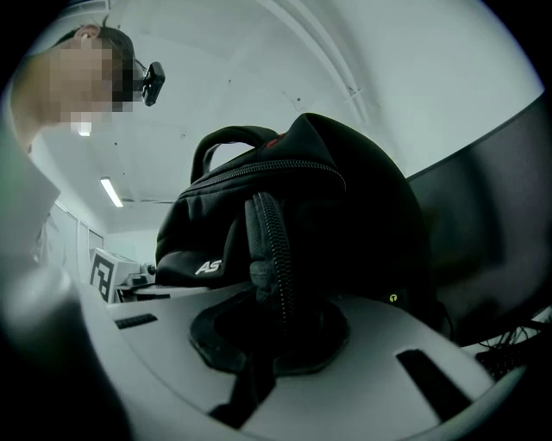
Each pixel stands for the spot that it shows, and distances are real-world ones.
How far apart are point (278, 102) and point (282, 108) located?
0.467 feet

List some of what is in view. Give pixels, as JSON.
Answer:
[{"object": "backpack", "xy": [293, 199]}]

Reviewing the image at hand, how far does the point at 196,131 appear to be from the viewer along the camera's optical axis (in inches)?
74.47

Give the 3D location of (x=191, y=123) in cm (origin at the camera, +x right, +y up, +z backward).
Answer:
(-144.8, 162.3, -171.9)

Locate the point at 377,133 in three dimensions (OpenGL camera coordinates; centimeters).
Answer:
(204.3, 170.9, -195.3)

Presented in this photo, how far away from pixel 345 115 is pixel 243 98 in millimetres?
1993

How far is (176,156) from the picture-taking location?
2212 millimetres

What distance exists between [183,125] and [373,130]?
3.559 m

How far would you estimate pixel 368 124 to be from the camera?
1.947 metres

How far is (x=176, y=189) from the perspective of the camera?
3190 mm

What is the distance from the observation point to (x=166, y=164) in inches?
89.74

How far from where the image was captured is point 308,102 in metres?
1.883

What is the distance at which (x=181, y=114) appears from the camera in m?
1.489

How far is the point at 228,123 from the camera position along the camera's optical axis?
1.998 meters
